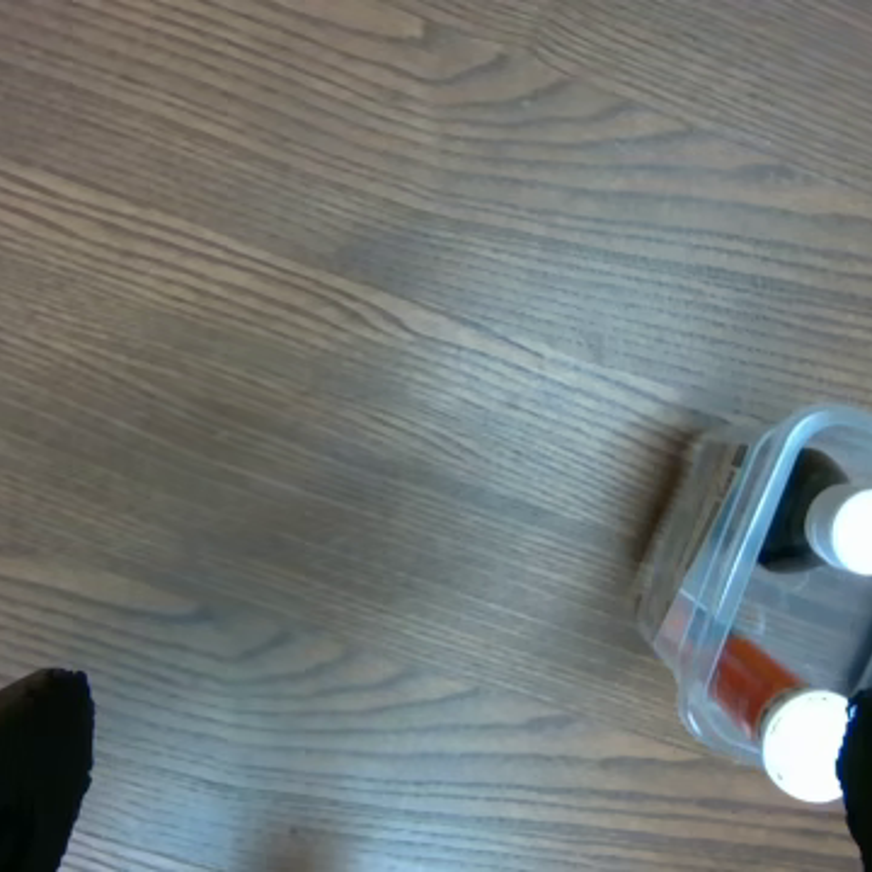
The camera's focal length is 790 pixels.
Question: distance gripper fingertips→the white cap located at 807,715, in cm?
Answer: around 18.6 cm

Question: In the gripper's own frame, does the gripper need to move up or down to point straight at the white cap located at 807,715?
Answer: down

